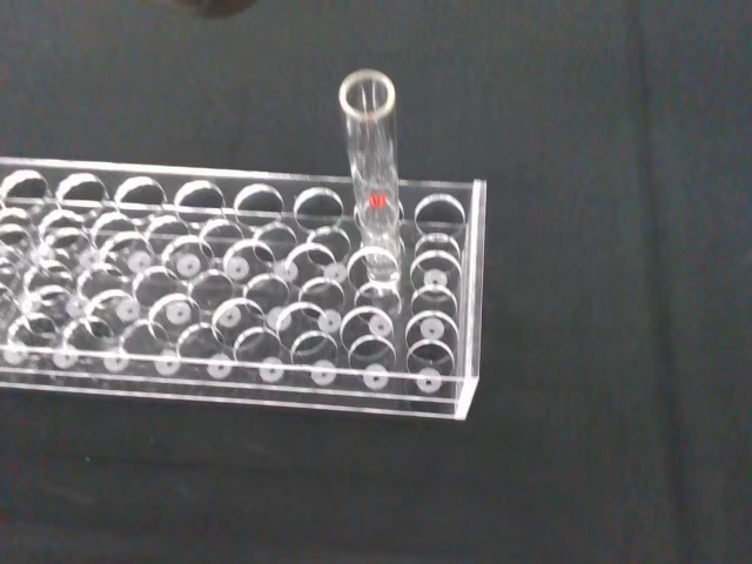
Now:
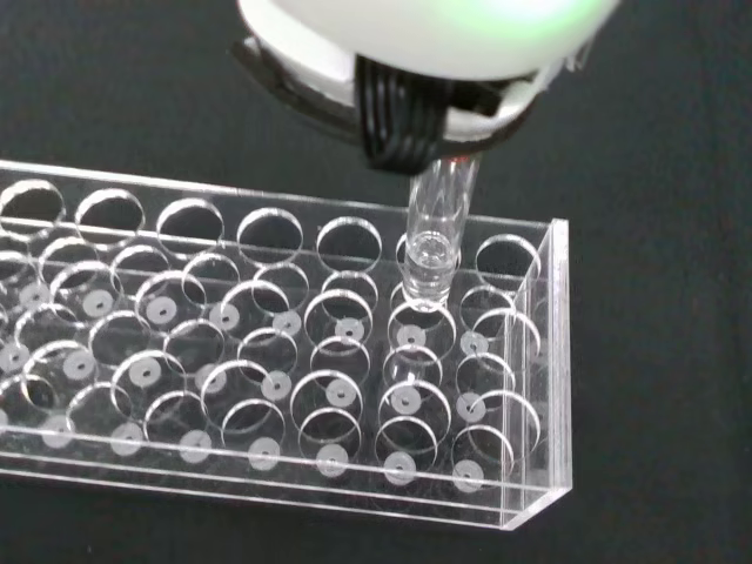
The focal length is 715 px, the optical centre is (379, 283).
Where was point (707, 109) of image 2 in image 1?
[638, 66]
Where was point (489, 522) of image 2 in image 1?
[445, 412]
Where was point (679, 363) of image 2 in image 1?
[601, 285]
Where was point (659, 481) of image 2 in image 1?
[580, 377]
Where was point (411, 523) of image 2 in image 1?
[386, 417]
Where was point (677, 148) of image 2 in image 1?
[609, 103]
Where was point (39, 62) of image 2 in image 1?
[74, 67]
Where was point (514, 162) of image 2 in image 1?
[469, 125]
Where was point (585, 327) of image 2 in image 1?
[525, 260]
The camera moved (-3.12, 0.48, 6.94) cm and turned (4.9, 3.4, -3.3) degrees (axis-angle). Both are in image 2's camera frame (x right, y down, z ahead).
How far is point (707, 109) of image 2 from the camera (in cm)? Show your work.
In image 1: (638, 66)
Lens distortion: small
Corrected for the turn = (638, 66) rotated by (-4.9, -3.4, 3.3) degrees = (596, 148)
Shift in x = 596 - 707 = -111 px
Pixels from centre = 596 - 379 = 217 px
Depth = (focal length * move right - pixels from centre * move ahead) / shift = (715 * (-3.12) - 217 * 6.94) / (-111) = (-2230.8 - 1505.98) / (-111) = -3736.78 / (-111) = 33.7 cm
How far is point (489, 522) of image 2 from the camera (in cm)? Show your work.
In image 1: (445, 412)
Lens distortion: small
Corrected for the turn = (445, 412) rotated by (-4.9, -3.4, 3.3) degrees = (394, 478)
Shift in x = 394 - 489 = -95 px
Pixels from centre = 394 - 379 = 15 px
Depth = (focal length * move right - pixels from centre * move ahead) / shift = (715 * (-3.12) - 15 * 6.94) / (-95) = (-2230.8 - 104.1) / (-95) = -2334.9 / (-95) = 24.6 cm
